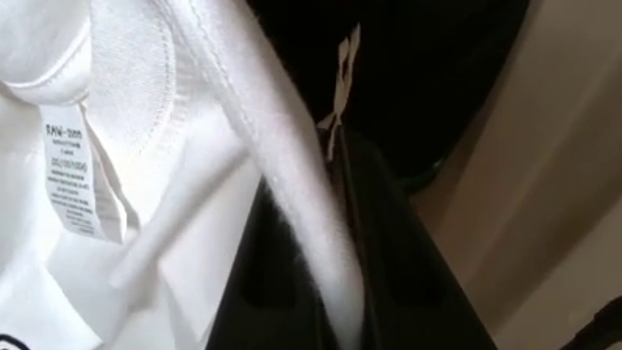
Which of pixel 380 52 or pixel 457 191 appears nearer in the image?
pixel 380 52

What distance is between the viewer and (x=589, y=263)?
831 millimetres

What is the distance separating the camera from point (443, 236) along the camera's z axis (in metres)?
1.052

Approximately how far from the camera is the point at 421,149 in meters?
0.727

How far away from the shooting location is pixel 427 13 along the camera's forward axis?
0.535m

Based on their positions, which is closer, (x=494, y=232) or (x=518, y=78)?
(x=518, y=78)

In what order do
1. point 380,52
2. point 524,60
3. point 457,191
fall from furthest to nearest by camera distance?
point 457,191
point 524,60
point 380,52

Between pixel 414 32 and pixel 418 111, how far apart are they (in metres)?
0.129

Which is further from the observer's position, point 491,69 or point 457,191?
point 457,191

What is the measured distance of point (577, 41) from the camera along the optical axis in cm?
65.9

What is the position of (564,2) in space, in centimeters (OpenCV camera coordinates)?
(31.7, -21.6, 63.9)

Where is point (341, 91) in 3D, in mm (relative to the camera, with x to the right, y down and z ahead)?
(33, -91, 553)

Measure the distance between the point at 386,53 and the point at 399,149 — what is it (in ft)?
0.599

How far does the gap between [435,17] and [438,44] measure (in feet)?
0.127

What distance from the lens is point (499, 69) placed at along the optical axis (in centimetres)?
64.8

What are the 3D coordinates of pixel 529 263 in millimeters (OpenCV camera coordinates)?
(394, 160, 930)

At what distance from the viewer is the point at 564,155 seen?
76.7cm

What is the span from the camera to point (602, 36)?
2.081ft

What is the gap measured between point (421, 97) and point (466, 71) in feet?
0.201

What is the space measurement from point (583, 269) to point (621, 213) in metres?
0.150

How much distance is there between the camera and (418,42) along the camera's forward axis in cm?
56.1

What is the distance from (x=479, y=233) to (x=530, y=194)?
0.166m

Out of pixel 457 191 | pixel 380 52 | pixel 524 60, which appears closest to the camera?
pixel 380 52
